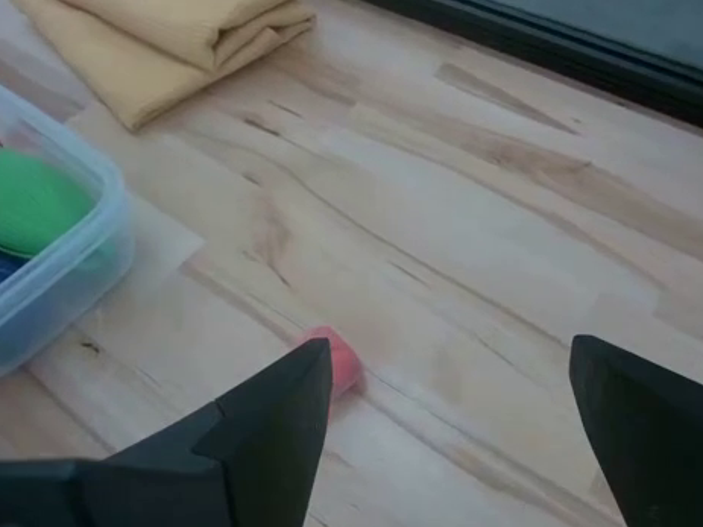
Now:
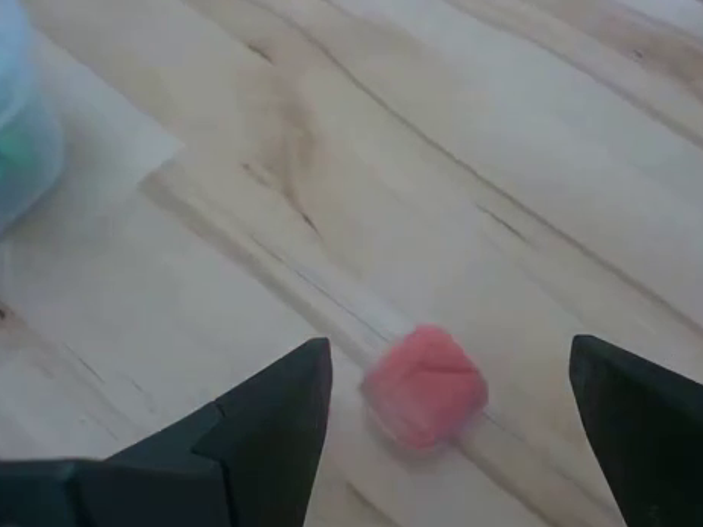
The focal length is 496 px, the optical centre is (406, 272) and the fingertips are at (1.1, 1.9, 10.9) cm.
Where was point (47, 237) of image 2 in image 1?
[124, 302]
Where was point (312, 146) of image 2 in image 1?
[286, 236]
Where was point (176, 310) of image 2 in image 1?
[202, 339]
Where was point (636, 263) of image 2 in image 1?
[494, 289]
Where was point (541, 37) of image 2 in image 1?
[431, 154]
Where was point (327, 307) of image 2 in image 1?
[296, 332]
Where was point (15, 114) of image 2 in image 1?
[113, 232]
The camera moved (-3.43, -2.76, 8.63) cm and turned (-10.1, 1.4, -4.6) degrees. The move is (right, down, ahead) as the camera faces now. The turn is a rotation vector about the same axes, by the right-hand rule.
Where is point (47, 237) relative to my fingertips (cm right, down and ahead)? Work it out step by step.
In image 1: (124, 302)
Lens distortion: small
Without the rotation = (124, 302) rotated by (10.1, -1.4, 4.6) degrees = (107, 190)
Disparity in x = 107 − 47 = 60 px
Pixels from centre = 107 − 406 = -299 px
Depth = (focal length × move right − pixels from centre × move ahead) ÷ disparity = (496 × (-3.43) − (-299) × 8.63) ÷ 60 = (-1701.28 − (-2580.37)) ÷ 60 = 879.09 ÷ 60 = 14.7 cm
Right of the camera ≈ -10.8 cm
Down from the camera ≈ -1.0 cm
Offset = (right, down, depth) − fingertips = (-10.8, -1.0, 14.7) − (1.1, 1.9, 10.9) = (-11.9, -2.9, 3.8) cm
Between the fingers? no
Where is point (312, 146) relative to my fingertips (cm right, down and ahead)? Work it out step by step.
In image 1: (286, 236)
Lens distortion: small
Without the rotation = (286, 236) rotated by (10.1, -1.4, 4.6) degrees = (276, 135)
Disparity in x = 276 − 312 = -36 px
Pixels from centre = 276 − 406 = -130 px
Depth = (focal length × move right − pixels from centre × move ahead) ÷ disparity = (496 × (-3.43) − (-130) × 8.63) ÷ (-36) = (-1701.28 − (-1121.9)) ÷ (-36) = -579.38 ÷ (-36) = 16.1 cm
Right of the camera = (x − centre x) × depth ÷ focal length = (312 − 406) × 16.1 ÷ 496 = -3.1 cm
Down from the camera = (y − centre y) × depth ÷ focal length = (146 − 272) × 16.1 ÷ 496 = -4.1 cm
Offset = (right, down, depth) − fingertips = (-3.1, -4.1, 16.1) − (1.1, 1.9, 10.9) = (-4.2, -6.0, 5.2) cm
Between the fingers? no
